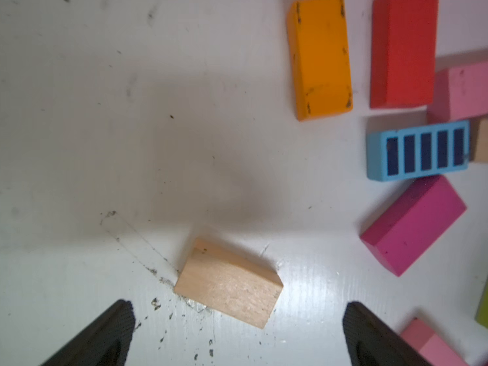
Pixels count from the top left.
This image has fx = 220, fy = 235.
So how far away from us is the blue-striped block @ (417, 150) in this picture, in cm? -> 13.0 centimeters.
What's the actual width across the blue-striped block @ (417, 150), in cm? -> 2.8 centimeters.
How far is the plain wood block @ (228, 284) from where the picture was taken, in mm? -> 126 millimeters.
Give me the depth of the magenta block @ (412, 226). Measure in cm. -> 13.4 centimeters.
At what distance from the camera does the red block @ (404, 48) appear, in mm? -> 122 millimeters.
